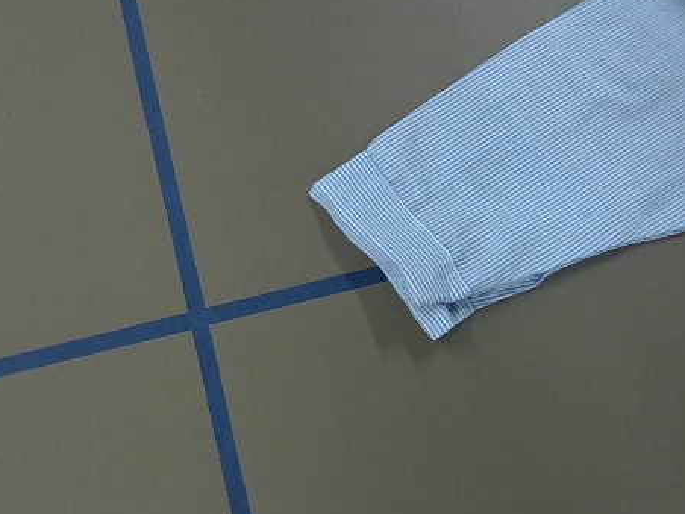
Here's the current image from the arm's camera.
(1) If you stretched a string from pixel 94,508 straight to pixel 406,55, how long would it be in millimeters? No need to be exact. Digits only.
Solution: 317
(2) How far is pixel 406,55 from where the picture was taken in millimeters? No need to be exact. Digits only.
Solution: 439
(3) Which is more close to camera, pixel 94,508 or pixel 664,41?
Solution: pixel 94,508
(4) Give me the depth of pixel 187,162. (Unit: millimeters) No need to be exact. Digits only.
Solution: 412
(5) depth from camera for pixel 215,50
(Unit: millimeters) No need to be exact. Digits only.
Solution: 428
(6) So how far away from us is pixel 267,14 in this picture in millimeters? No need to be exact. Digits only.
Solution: 436
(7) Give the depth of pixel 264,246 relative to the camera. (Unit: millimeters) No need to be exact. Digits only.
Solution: 407
